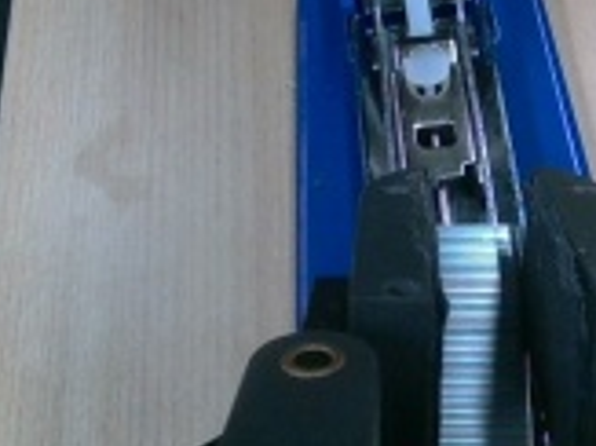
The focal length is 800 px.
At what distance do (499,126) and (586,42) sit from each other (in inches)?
2.27

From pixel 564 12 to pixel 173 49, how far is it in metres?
0.083

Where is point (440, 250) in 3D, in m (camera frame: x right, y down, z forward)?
(0.017, 0.003, 0.093)

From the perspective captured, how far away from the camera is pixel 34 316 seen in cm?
16.2

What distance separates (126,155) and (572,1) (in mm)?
97

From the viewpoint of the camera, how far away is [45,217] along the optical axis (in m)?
0.168

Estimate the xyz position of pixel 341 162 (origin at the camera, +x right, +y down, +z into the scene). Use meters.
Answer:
(0.008, -0.011, 0.143)

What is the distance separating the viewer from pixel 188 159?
0.543 feet

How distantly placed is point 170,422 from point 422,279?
86 millimetres

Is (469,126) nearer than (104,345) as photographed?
Yes

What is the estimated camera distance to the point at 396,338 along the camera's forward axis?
2.97 inches

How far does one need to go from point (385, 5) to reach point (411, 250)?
0.064 meters

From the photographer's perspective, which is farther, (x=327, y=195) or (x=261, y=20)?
(x=261, y=20)

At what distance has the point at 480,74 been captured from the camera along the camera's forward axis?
11.9cm

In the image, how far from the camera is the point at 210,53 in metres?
0.173

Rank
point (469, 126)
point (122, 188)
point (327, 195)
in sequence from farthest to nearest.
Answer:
point (122, 188)
point (327, 195)
point (469, 126)

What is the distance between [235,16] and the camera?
0.174 metres

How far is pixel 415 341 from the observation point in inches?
2.96

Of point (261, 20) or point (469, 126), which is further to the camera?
point (261, 20)

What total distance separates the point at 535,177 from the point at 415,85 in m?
0.022

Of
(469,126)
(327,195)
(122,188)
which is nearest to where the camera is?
(469,126)

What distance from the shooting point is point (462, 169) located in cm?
10.1

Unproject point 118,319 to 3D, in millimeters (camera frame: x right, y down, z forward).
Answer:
(-33, 18, 157)
